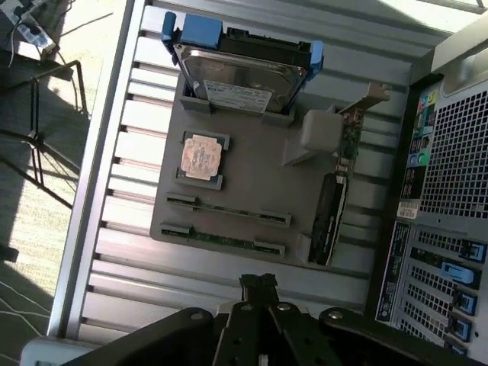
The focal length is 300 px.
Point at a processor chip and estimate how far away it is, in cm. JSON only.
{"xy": [202, 156], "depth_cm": 34.6}
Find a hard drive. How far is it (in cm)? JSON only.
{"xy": [240, 80], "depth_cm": 25.0}
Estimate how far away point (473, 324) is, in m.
0.222
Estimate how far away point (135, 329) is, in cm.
36.2
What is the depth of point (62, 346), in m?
0.332
